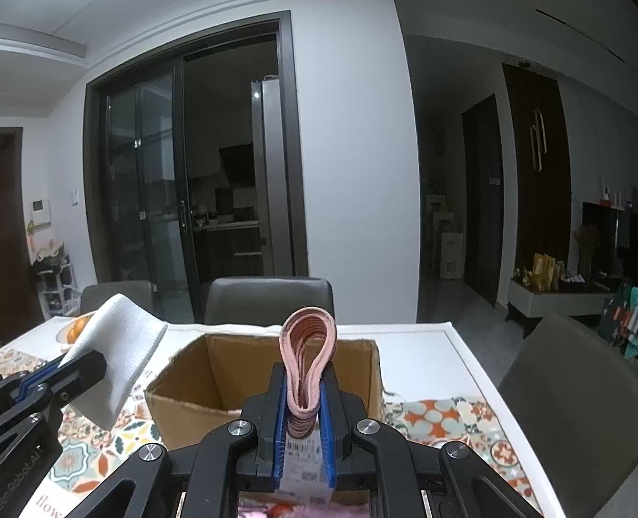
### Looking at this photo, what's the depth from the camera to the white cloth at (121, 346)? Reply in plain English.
About 0.135 m from the camera.

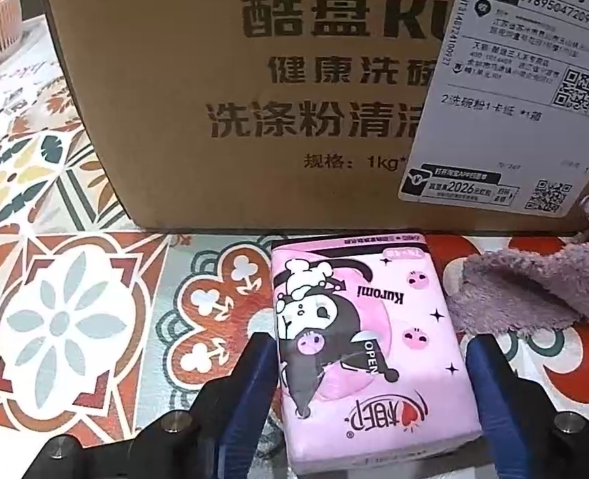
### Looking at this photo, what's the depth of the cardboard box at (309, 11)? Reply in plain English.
About 0.098 m from the camera.

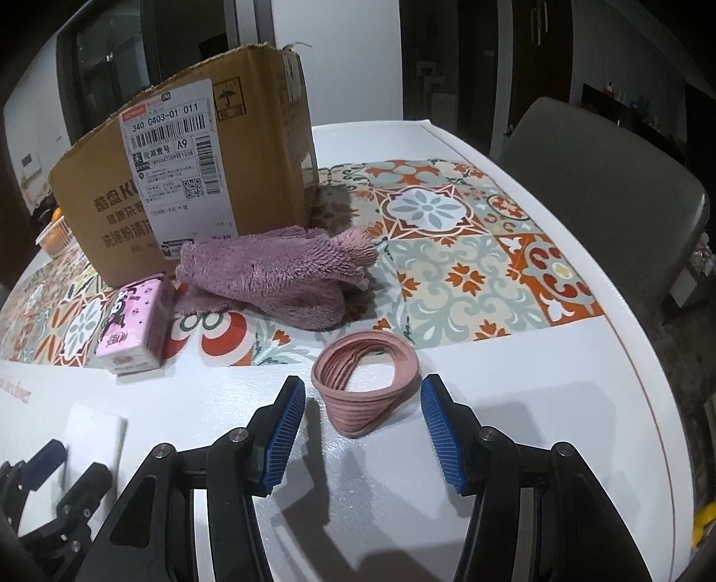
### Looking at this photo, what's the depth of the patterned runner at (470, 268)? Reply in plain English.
About 0.182 m from the camera.

